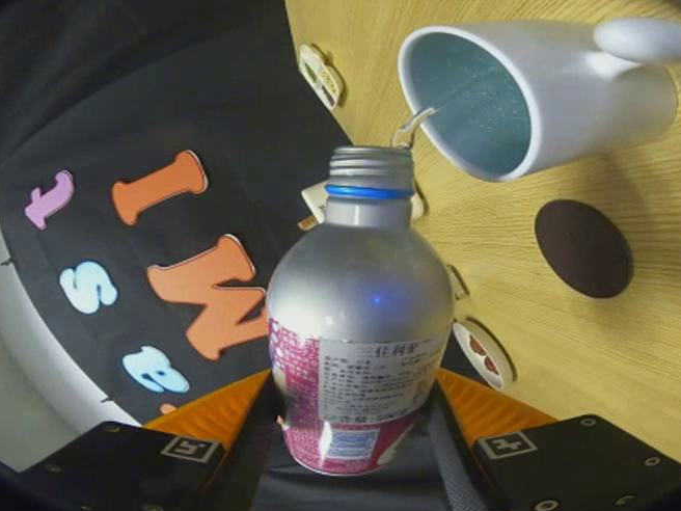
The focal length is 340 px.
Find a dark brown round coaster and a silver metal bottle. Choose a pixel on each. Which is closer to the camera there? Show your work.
Dark brown round coaster: pixel (581, 242), depth ≈ 22.5 cm
Silver metal bottle: pixel (359, 301), depth ≈ 9.6 cm
Compare the depths: 9.6 < 22.5
Closer to the camera: silver metal bottle
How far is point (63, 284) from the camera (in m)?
0.839
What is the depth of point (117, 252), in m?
0.845
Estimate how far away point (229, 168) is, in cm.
84.4
